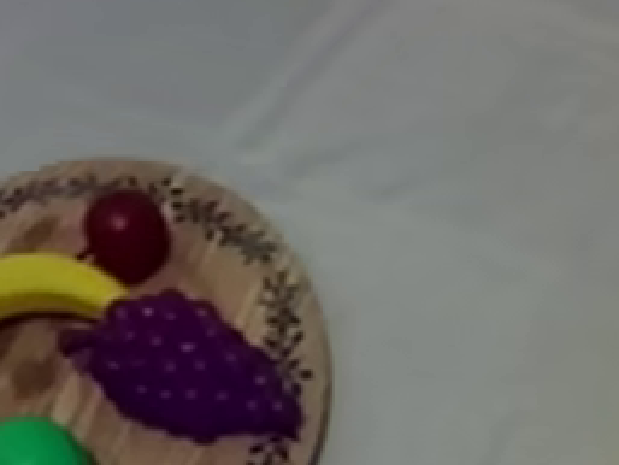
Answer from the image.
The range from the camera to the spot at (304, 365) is 0.47 m.
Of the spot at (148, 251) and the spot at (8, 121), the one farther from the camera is the spot at (8, 121).
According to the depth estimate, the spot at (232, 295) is 0.50 m from the camera.
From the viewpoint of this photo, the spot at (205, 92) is 0.61 m away.
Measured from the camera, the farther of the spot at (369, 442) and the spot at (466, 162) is the spot at (466, 162).
